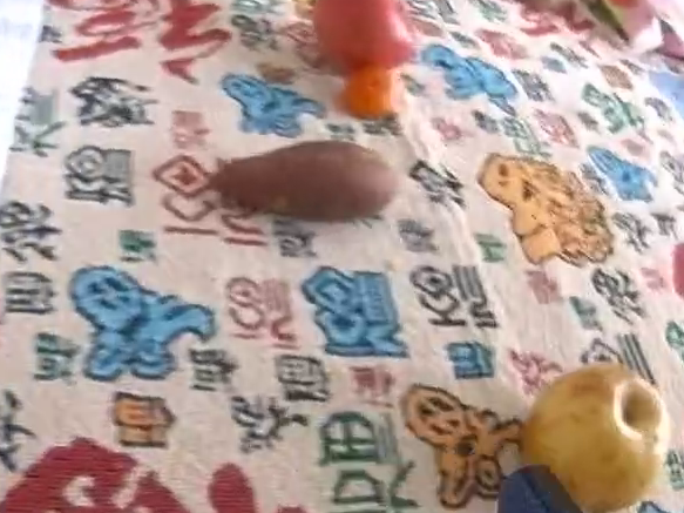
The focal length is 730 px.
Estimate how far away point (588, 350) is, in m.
0.35
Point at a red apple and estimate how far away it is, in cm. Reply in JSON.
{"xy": [364, 28], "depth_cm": 41.6}
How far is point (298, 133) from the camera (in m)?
0.41
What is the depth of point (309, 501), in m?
0.27
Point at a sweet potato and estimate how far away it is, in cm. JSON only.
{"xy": [324, 182], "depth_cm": 34.3}
